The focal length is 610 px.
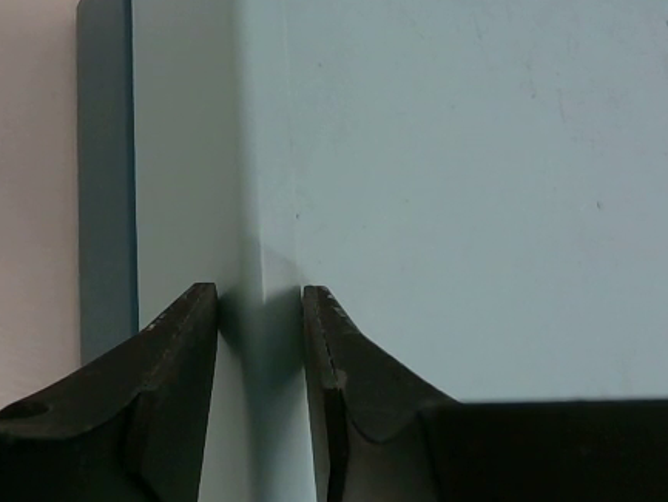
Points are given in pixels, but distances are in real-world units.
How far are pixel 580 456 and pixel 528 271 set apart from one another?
7.37 inches

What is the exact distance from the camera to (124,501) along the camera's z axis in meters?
0.064

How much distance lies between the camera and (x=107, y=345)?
236mm

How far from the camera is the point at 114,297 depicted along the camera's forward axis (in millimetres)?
227

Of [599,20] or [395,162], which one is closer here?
[395,162]

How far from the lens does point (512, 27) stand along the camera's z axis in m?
0.231

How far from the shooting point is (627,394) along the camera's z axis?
23.5cm

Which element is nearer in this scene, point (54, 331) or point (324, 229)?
point (324, 229)

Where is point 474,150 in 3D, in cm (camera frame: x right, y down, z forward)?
(4.8, -3.4, 20.8)

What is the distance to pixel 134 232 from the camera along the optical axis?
20.7cm

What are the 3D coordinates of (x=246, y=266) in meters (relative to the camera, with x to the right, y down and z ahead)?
(-0.021, 0.004, 0.144)

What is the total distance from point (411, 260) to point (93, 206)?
0.145m

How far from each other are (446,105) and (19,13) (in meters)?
0.204

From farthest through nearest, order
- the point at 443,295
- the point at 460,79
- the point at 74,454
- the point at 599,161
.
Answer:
the point at 599,161, the point at 460,79, the point at 443,295, the point at 74,454

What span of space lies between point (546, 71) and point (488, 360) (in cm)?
11.8

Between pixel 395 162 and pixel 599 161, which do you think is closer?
pixel 395 162

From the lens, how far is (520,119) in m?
0.225

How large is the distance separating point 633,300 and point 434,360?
11.0cm

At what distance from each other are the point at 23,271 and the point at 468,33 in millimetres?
208

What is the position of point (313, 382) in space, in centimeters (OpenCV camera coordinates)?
(-0.4, 2.6, 12.0)

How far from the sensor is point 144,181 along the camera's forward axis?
195 mm

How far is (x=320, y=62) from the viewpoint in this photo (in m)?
0.178

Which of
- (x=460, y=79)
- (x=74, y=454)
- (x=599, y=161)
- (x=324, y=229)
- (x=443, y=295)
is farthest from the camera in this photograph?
(x=599, y=161)
